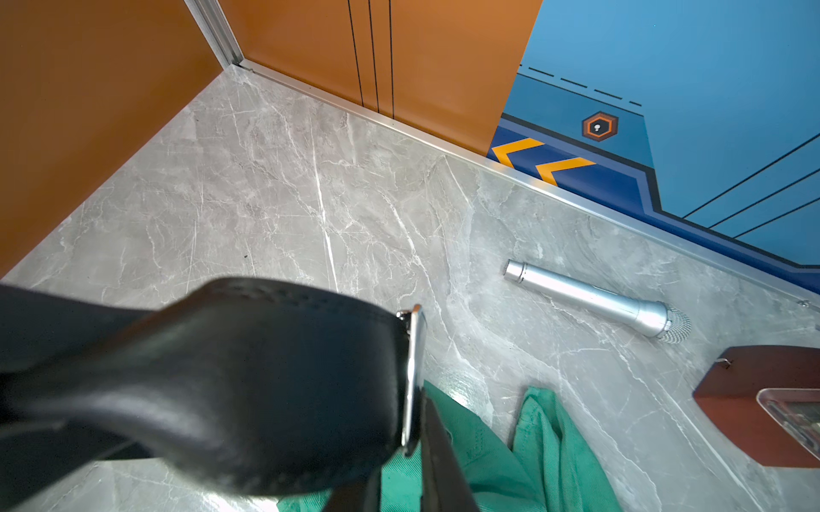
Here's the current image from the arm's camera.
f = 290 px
- Sliding the silver buckle away from the silver cylindrical microphone? Push it right or left, as the camera sees it?
[A] left
[B] right
- A
- If the right half of the photo were blacked out, could you still see the silver cylindrical microphone?
[A] no
[B] yes
- A
- Towing the silver cylindrical microphone and the silver buckle away from the lens together, is the silver buckle the trailing one?
[A] yes
[B] no
- A
- Cutting a taut straight cable from the camera to each object, which object, the silver buckle or the silver cylindrical microphone, gets the shorter cable?
[A] the silver buckle
[B] the silver cylindrical microphone
- A
